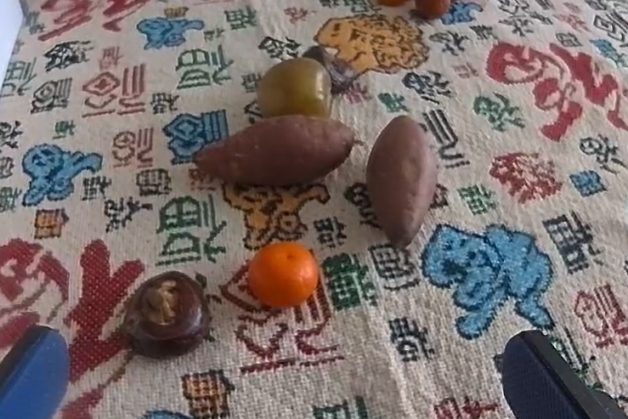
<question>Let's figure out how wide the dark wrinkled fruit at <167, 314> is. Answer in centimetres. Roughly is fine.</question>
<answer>4cm</answer>
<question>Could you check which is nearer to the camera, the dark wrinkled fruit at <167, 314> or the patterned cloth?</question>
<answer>the dark wrinkled fruit</answer>
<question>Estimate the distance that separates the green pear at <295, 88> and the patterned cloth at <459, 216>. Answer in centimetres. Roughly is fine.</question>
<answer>12cm</answer>
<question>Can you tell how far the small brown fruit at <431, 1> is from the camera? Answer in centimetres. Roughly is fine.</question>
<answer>43cm</answer>
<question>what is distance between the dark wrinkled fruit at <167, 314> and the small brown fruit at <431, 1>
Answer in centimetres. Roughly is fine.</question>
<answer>35cm</answer>
